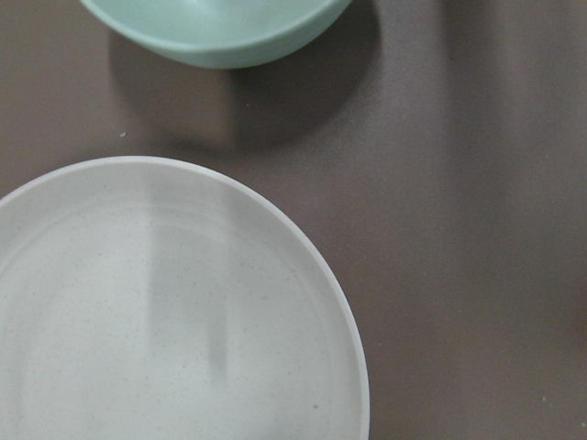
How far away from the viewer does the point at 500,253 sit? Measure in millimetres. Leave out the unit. 175
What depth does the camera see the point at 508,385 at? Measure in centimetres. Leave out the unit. 17.1
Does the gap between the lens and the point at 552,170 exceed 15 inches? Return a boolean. False
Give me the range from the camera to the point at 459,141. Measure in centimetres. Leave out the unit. 18.0
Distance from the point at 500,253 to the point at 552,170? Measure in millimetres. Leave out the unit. 41
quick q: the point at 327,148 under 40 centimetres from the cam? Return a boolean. True
